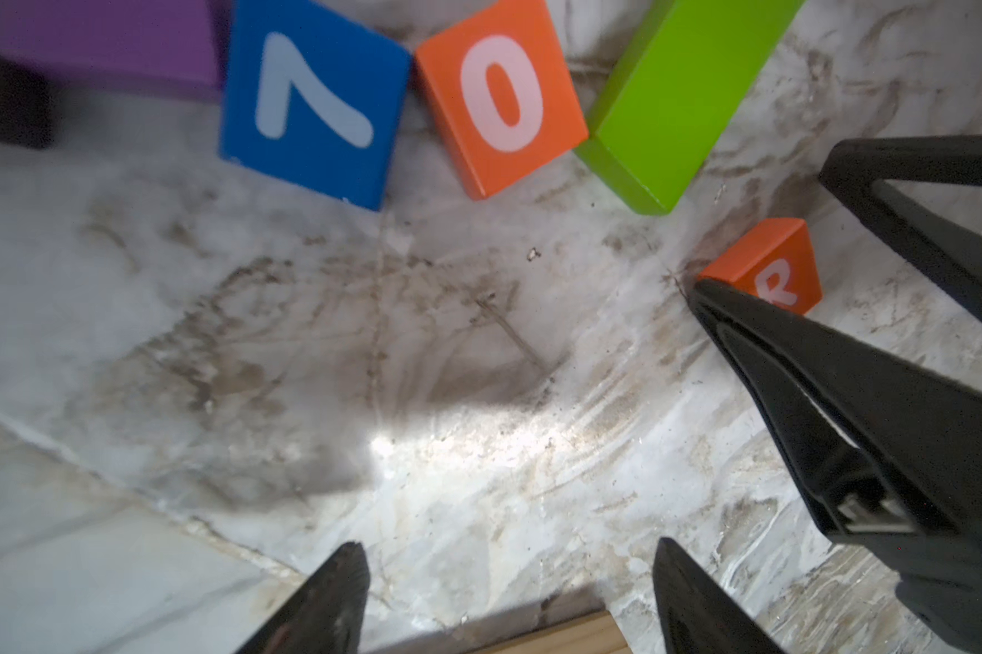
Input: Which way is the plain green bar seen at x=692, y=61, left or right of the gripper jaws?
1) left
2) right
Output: 2
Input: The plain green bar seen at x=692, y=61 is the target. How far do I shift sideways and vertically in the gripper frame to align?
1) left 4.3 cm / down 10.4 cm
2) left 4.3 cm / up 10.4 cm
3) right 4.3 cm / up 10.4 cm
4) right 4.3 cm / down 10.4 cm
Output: 3
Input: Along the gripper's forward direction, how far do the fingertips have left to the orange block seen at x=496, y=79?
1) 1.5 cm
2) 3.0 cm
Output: 2
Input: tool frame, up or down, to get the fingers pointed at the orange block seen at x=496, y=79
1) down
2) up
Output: 2
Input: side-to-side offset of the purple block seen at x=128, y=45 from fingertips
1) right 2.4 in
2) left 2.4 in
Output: 2
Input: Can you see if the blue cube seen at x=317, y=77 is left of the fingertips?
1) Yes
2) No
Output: 1
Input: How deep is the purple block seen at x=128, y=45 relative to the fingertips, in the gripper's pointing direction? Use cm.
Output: 1.3 cm
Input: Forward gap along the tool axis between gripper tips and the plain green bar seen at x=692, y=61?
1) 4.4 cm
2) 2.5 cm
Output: 1
